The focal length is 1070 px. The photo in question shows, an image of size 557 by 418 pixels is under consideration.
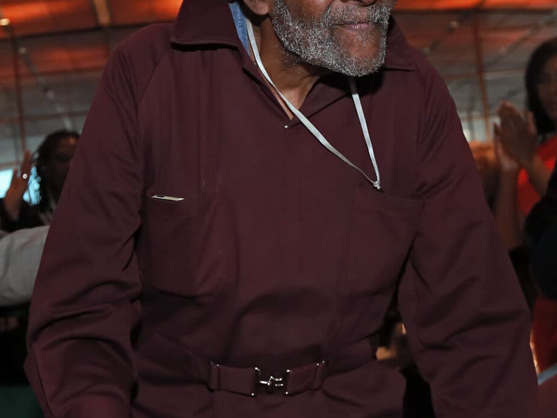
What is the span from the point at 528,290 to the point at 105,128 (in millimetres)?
2793

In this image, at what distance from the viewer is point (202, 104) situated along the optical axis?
5.44 feet

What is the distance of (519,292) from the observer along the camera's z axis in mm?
1687

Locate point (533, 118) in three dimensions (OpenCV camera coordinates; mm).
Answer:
(931, -328, 3952)

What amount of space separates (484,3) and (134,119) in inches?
421

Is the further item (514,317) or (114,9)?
(114,9)

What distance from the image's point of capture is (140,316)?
66.1 inches

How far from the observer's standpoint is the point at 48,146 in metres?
4.07

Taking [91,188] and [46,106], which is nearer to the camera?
[91,188]

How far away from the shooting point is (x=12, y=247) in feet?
7.22

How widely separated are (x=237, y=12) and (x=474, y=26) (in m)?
10.7

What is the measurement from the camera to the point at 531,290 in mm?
4072

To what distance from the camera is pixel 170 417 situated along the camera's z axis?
5.41 ft

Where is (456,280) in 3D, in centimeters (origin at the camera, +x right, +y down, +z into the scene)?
(28, 11, 166)

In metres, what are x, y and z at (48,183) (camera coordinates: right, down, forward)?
(-0.87, -0.09, 4.01)

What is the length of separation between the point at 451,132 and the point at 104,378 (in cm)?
69

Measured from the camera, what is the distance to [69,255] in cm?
151

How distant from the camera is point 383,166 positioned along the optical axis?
5.59 feet

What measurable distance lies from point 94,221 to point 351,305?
16.7 inches

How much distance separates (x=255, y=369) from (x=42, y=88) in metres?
9.93

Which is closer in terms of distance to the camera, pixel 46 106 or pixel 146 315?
pixel 146 315
